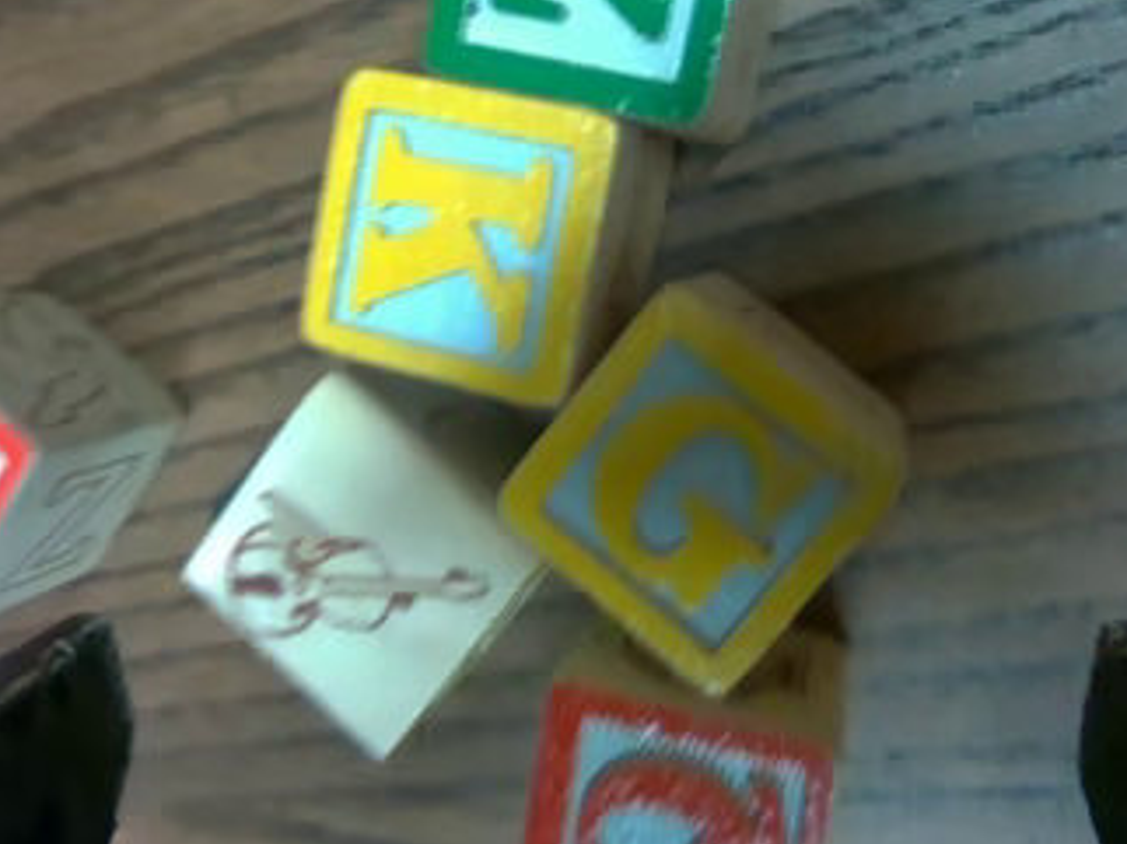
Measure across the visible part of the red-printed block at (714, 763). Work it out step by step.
True size: about 3.0 cm
Endpoints: (537, 763), (834, 763)
Apparent size = 834 - 537 = 297 px
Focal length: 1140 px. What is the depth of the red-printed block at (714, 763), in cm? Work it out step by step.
Depth = focal length * true size / apparent size = 1140 * 3.0 / 297 = 11.5 cm
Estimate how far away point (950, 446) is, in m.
0.14
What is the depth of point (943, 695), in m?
0.14
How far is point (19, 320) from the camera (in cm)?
15.1
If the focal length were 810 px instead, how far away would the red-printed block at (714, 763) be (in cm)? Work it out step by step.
Depth = focal length * true size / apparent size = 810 * 3.0 / 297 = 8.2 cm
